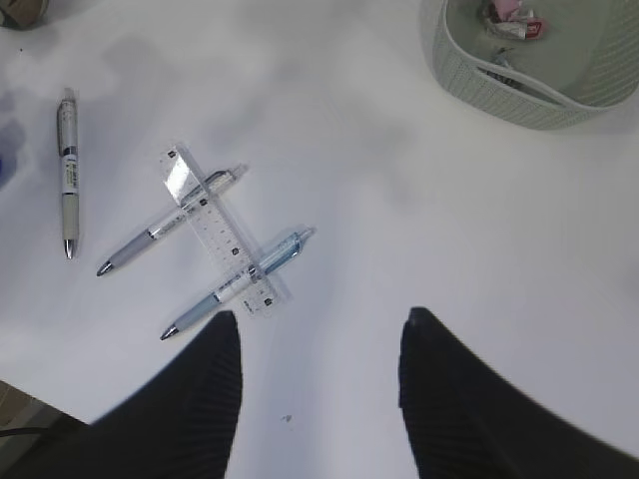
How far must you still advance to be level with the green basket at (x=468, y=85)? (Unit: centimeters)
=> 29.3 cm
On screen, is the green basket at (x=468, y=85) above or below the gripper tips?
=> above
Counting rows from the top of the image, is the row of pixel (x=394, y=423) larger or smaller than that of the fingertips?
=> larger
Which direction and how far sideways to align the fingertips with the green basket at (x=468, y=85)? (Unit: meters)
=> 0.125 m to the right
